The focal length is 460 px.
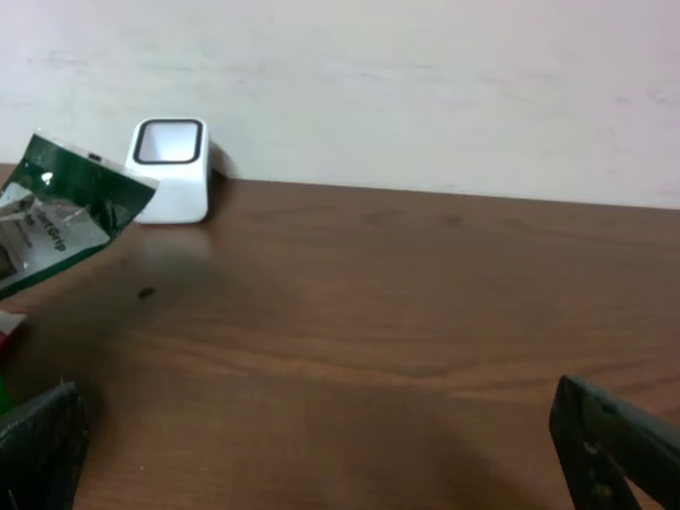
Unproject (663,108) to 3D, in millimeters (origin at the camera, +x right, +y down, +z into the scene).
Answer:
(363, -165, 535)

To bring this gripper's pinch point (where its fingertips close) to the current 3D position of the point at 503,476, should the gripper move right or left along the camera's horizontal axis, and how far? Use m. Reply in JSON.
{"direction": "right", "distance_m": 0.098}

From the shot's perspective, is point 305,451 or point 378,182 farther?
point 378,182

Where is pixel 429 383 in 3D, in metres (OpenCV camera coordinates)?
(0.062, 0.089, 0.323)

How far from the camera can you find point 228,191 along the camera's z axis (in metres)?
0.58

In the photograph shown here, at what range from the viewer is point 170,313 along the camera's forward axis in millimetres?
370

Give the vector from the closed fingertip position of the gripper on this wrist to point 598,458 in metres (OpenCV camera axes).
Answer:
(0.052, 0.002, -0.011)

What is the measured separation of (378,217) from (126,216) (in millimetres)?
310

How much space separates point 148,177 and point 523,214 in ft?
1.41

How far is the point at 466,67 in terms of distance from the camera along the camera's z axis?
0.53 meters

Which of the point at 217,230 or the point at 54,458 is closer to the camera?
the point at 54,458

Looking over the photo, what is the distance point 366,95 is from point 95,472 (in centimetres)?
46.4

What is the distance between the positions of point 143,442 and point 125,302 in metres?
0.15

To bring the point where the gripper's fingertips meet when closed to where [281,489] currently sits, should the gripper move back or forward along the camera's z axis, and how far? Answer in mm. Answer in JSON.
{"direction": "forward", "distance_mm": 154}

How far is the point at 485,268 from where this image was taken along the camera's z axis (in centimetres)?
45.5

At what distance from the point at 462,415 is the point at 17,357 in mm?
313

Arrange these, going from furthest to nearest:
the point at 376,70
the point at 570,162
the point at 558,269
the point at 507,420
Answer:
the point at 570,162 → the point at 376,70 → the point at 558,269 → the point at 507,420

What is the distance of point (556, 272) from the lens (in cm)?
45.7

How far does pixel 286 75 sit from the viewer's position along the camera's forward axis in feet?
1.78

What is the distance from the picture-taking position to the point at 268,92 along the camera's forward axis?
1.818ft

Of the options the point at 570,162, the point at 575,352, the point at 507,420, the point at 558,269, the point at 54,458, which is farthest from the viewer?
the point at 570,162

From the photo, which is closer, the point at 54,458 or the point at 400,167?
the point at 54,458

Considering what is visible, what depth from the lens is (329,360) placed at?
0.34m

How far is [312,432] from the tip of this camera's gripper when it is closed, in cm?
20.2

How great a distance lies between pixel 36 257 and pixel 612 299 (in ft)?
1.48

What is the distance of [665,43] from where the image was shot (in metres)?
0.50

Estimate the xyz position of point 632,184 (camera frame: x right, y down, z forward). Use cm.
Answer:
(35.9, -8.6, 58.3)
